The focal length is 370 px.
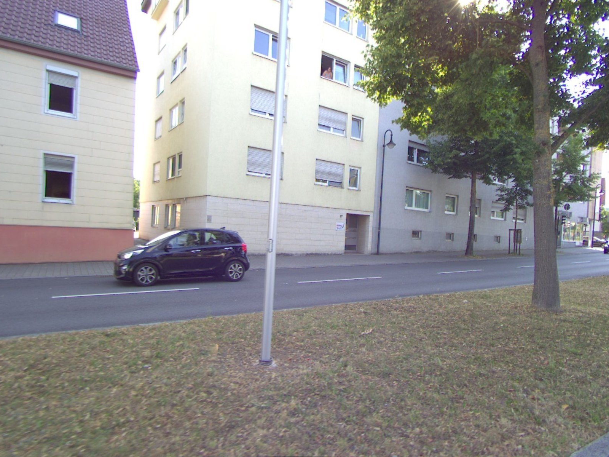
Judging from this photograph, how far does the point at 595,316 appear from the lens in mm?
6170

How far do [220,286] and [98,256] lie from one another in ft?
22.6

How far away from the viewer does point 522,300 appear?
279 inches

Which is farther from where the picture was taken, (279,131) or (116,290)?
(116,290)

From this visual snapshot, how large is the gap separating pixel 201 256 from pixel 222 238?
0.81 metres

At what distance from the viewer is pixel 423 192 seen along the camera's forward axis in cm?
2506

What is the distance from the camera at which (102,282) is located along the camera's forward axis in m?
9.35

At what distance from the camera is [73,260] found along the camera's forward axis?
12.7 m

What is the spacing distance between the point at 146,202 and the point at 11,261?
519 inches

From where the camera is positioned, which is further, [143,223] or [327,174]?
[143,223]

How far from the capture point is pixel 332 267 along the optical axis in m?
14.1

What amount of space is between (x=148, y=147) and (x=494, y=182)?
1024 inches

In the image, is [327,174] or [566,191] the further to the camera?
[566,191]

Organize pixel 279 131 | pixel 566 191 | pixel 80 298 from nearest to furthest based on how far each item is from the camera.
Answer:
1. pixel 279 131
2. pixel 80 298
3. pixel 566 191

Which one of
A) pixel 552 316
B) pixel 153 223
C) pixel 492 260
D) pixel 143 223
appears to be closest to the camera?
pixel 552 316

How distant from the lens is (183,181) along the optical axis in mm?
18299

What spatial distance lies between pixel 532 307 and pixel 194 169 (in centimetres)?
1428

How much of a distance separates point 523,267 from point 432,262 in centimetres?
368

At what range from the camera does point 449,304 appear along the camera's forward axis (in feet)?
22.8

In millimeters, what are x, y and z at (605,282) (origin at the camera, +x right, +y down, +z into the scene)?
(8776, 1496, 11056)

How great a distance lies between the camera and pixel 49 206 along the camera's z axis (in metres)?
12.7

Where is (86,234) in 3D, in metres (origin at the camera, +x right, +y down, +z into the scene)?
(-7.81, 0.21, 13.32)

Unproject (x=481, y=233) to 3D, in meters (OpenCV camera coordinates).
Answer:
(13.64, 0.37, 29.10)
